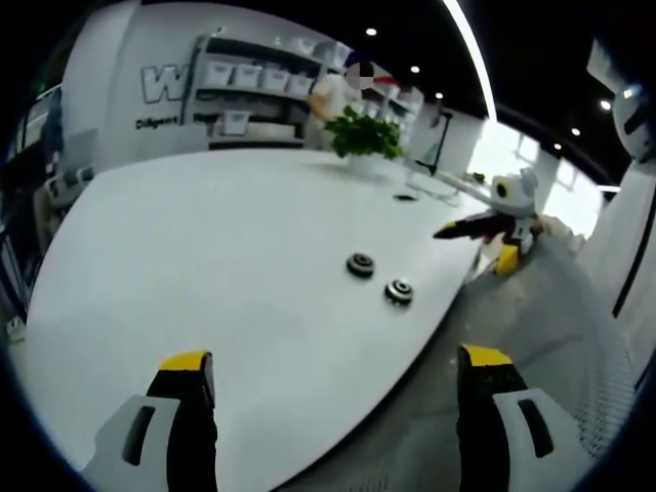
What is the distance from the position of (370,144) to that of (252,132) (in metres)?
1.922

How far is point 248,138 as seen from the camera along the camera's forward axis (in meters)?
2.044

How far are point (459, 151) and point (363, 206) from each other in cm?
516.2

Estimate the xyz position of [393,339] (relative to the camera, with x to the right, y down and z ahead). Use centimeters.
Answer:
(7.0, 10.3, 23.5)

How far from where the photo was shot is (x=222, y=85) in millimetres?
1396

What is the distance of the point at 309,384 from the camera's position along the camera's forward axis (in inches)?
6.75

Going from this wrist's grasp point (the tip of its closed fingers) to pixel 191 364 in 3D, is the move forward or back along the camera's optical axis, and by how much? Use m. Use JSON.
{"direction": "back", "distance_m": 0.040}

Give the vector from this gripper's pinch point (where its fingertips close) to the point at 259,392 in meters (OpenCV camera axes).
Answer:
(-0.067, 0.063, 0.037)

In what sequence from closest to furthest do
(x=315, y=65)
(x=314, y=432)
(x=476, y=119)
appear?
(x=314, y=432), (x=315, y=65), (x=476, y=119)

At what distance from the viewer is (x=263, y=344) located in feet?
0.640

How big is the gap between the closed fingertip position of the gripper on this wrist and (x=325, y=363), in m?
0.094

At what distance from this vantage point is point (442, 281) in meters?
0.362

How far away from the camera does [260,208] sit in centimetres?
44.4

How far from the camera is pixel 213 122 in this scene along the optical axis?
1.978 meters

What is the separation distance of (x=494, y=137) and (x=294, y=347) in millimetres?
5706

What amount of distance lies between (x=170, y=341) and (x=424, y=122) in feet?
19.315

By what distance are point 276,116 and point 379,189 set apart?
2.474 metres

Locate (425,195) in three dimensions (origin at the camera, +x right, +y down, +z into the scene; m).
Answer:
(0.454, -0.277, 0.978)

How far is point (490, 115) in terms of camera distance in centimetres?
311.6

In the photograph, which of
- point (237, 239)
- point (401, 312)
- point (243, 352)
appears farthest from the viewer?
point (237, 239)

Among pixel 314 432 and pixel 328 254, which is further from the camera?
pixel 328 254

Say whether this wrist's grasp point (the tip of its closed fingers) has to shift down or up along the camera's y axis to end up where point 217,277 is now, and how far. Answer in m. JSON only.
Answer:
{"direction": "up", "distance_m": 0.026}

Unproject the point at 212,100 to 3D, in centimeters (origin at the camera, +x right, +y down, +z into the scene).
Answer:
(-139.0, -174.1, 178.5)

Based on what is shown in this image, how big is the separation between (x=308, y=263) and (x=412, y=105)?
15.251 feet

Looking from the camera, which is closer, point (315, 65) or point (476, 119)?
point (315, 65)

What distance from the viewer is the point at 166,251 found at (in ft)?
0.860

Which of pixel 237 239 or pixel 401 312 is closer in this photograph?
pixel 401 312
